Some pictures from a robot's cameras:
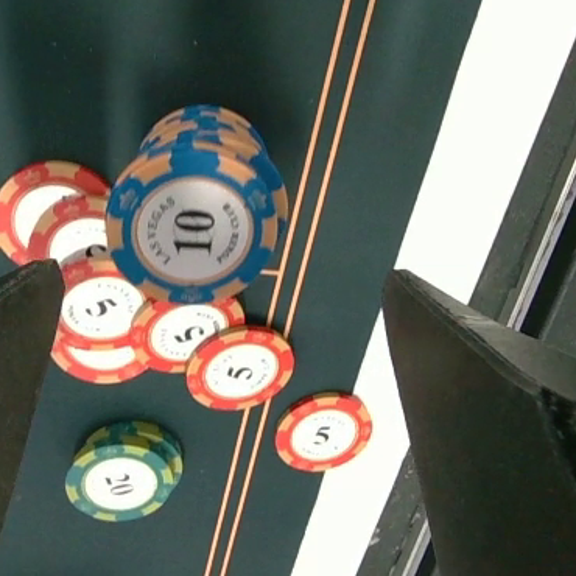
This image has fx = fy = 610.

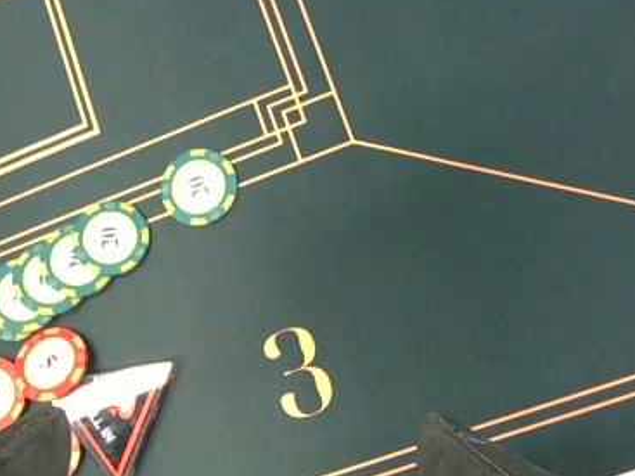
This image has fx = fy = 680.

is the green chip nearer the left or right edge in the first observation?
Left.
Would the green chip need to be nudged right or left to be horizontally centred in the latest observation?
Right.
